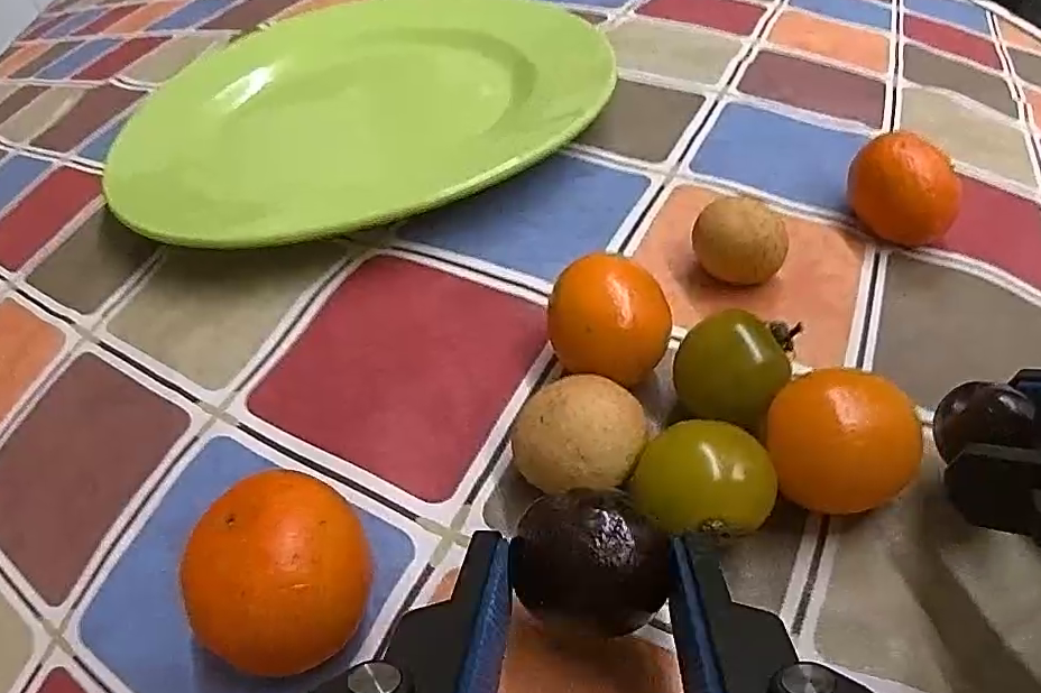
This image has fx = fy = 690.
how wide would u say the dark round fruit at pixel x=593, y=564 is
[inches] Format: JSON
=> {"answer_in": 1.1}
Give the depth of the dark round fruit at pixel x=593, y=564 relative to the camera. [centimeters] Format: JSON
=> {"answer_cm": 11.1}
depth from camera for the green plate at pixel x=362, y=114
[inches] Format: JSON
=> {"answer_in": 10.4}
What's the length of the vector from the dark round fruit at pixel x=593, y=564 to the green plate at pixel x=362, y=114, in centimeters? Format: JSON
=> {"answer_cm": 22.9}
